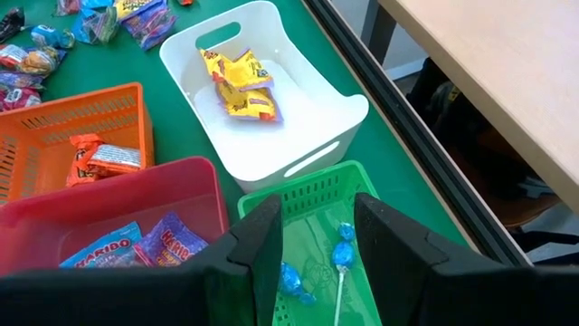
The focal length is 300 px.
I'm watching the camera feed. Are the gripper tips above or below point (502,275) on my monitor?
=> above
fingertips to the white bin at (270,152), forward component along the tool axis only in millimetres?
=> 215
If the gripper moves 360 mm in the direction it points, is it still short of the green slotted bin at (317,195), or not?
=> nope
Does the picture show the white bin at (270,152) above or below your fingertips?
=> above
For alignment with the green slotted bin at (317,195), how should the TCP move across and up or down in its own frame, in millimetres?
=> right by 16 and down by 72
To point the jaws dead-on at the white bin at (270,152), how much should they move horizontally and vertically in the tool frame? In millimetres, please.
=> left by 31 and down by 50
